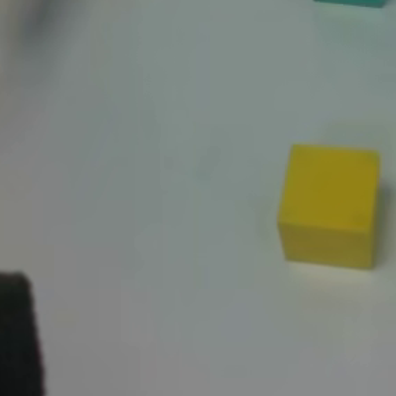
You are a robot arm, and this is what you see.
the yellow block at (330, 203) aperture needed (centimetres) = 4
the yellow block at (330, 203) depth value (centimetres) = 32
